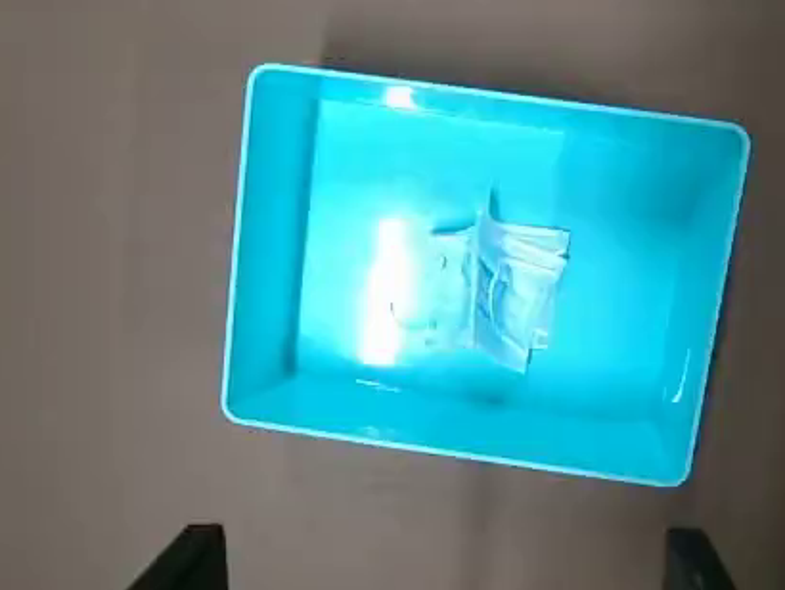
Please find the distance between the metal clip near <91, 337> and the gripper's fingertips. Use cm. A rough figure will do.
This image doesn't seem to have a metal clip in it.

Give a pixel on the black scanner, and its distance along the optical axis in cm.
No black scanner in view, so I can't say.

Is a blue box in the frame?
yes

